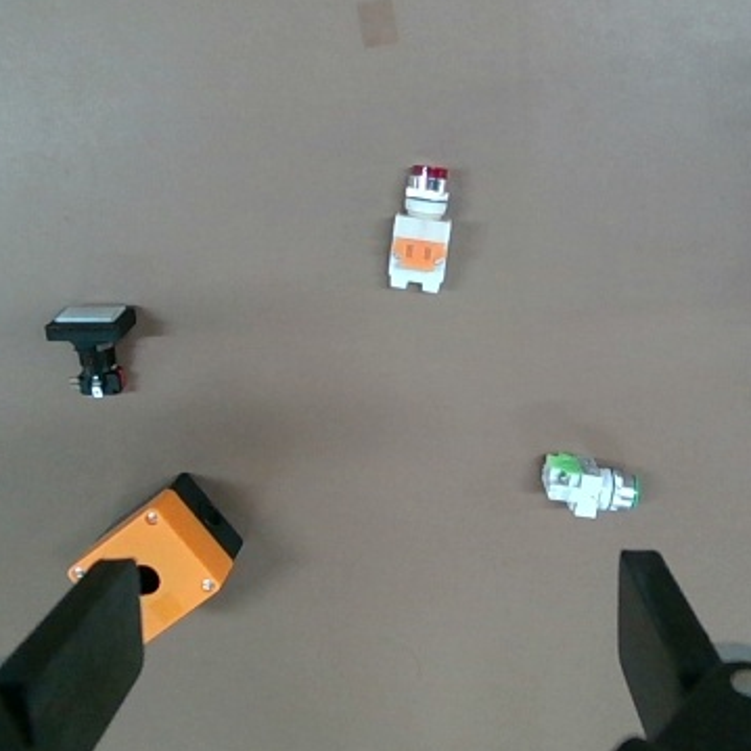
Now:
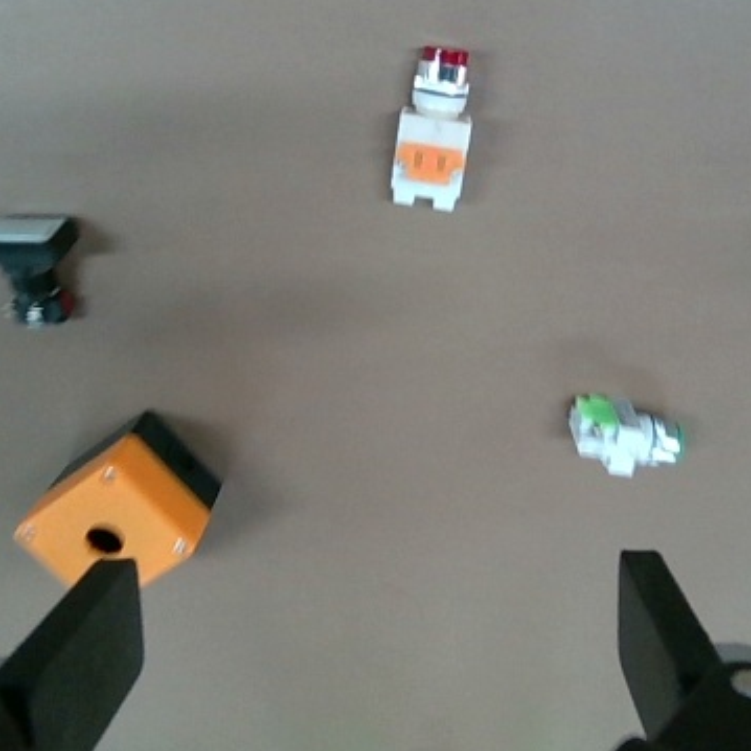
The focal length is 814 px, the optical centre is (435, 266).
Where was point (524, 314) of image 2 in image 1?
[499, 382]
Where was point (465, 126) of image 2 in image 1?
[446, 225]
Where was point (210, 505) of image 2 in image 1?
[233, 555]
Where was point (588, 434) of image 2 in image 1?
[557, 481]
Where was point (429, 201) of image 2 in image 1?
[419, 285]
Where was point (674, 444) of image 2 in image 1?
[630, 491]
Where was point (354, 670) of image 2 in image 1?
[359, 725]
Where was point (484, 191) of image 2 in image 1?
[463, 278]
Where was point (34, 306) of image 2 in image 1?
[96, 379]
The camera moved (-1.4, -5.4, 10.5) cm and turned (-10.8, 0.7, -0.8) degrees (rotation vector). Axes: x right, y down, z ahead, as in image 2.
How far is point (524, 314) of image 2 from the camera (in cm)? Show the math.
Same point in image 1: (499, 382)
Lens distortion: small
With the camera's turn undone = (499, 382) rotated by (10.8, -0.7, 0.8) degrees = (488, 229)
Disparity in y = 229 - 314 = -85 px
Pixels from centre = 229 - 266 = -37 px
Depth = (focal length · move down - pixels from centre · move ahead) / disparity = (814 · (-5.4) - (-37) · 10.5) / (-85) = (-4395.6 - (-388.5)) / (-85) = -4007.1 / (-85) = 47.1 cm
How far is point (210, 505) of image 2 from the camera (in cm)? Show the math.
Same point in image 1: (233, 555)
Lens distortion: small
With the camera's turn undone = (233, 555) rotated by (10.8, -0.7, 0.8) degrees = (229, 389)
Disparity in y = 389 - 505 = -116 px
Pixels from centre = 389 - 266 = 123 px
Depth = (focal length · move down - pixels from centre · move ahead) / disparity = (814 · (-5.4) - 123 · 10.5) / (-116) = (-4395.6 - 1291.5) / (-116) = -5687.1 / (-116) = 49.0 cm
